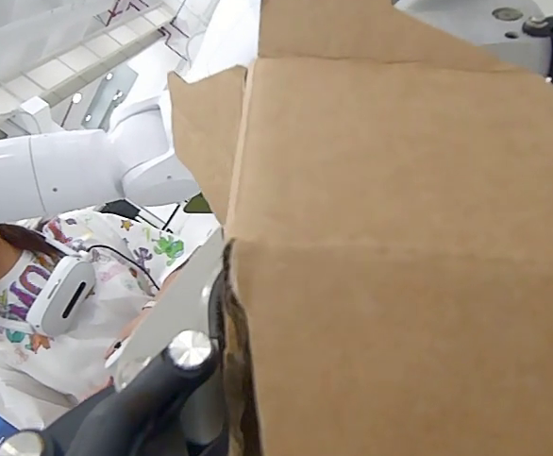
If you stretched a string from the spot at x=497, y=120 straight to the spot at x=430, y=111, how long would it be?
about 0.015m
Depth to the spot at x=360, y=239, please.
about 0.069m
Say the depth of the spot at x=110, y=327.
about 0.851m
